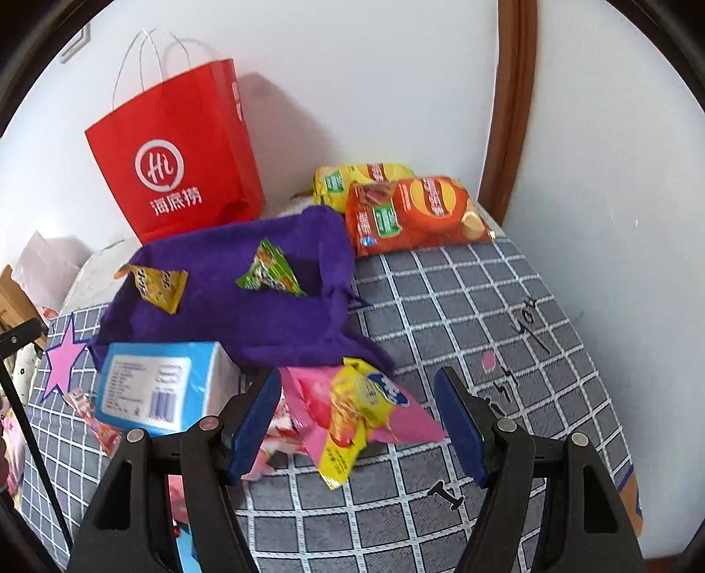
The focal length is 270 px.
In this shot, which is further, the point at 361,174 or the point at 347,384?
the point at 361,174

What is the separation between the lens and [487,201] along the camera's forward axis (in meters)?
0.537

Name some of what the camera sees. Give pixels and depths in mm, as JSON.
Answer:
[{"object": "orange chip bag", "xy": [413, 215], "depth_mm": 327}, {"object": "red paper bag", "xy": [176, 154], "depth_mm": 262}, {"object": "yellow triangular snack", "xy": [158, 284], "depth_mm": 280}, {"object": "purple cloth", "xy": [247, 304], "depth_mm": 298}, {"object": "blue box", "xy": [153, 388], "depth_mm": 173}]

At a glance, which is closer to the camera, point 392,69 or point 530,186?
point 392,69

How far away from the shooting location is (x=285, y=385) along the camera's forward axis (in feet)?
0.664

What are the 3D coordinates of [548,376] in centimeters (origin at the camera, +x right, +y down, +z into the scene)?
(19.7, 7.9, 22.1)

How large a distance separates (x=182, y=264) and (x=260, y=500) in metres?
0.339

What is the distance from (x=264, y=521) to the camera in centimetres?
15.6

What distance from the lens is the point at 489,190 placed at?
51.5 cm

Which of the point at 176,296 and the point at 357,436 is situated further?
the point at 176,296

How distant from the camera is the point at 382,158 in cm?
45.8

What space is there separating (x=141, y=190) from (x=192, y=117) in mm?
143

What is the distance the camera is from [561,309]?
0.276 metres

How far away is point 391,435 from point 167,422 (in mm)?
171

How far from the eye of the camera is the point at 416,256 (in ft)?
1.106

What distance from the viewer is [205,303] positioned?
30.1cm

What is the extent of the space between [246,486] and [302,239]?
0.295 meters

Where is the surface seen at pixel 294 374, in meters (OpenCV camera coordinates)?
(-0.051, 0.059, 0.208)
